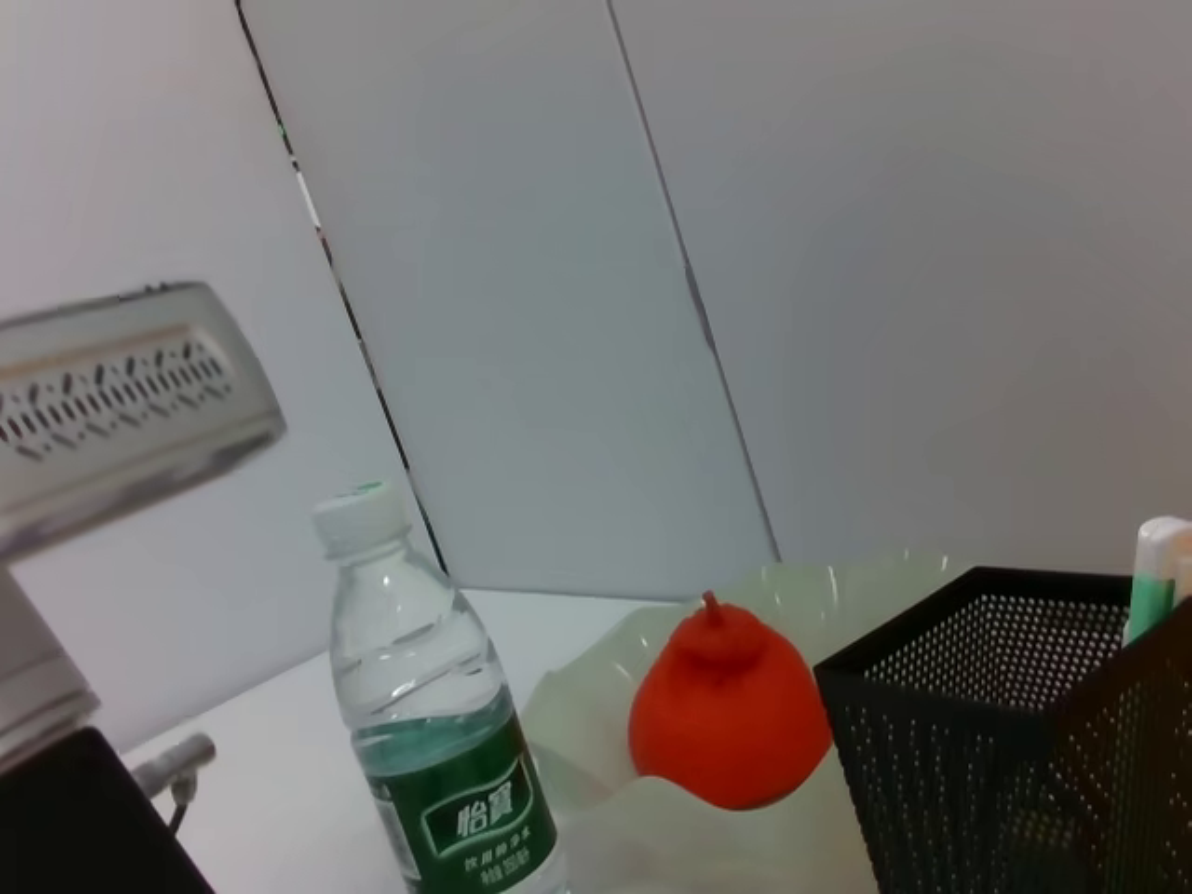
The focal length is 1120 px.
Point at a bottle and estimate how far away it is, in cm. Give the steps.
Position in the image: (434, 729)
Edges: (347, 730), (506, 676)
Span in the image = √((506 − 347)² + (730 − 676)²) = 168 px
Real span ≈ 5.9 cm
Depth = focal length × real span ÷ span in the image = 1120 × 5.9 ÷ 168 = 39.3 cm
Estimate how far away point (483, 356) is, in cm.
82.7
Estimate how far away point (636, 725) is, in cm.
47.9
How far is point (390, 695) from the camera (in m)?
0.396
